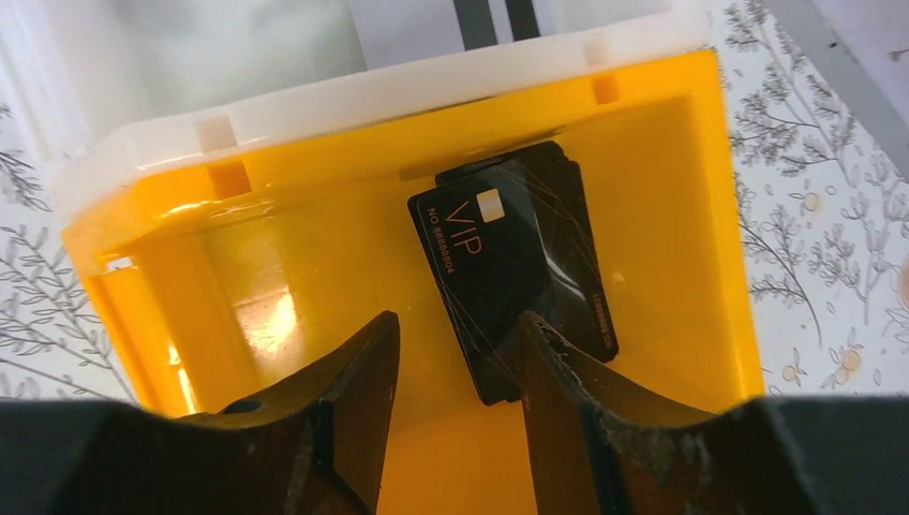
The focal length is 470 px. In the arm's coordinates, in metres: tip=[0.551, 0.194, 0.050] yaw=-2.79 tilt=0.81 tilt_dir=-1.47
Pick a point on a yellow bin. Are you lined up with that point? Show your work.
Yellow bin: pixel (259, 240)
Spot straight below the gripper: (433, 299)
Gap right in the image ≈ -0.064 m
Gap up in the image ≈ 0.026 m
Image right, in the arm's axes = (cos(yaw), sin(yaw)) = (cos(-2.79), sin(-2.79)) = (-0.939, -0.344)
Image up, in the arm's axes = (-sin(yaw), cos(yaw)) = (0.344, -0.939)
Move = gap right · image right + gap up · image up = -0.064 · (-0.939, -0.344) + 0.026 · (0.344, -0.939) = (0.069, -0.002) m
Goal = tip + move = (0.551, 0.194) + (0.069, -0.002) = (0.620, 0.192) m
Distance to move = √(0.069² + (-0.002)²) = 0.069 m
Lined up (within 0.02 m)? 0.069 ≥ 0.02, so no
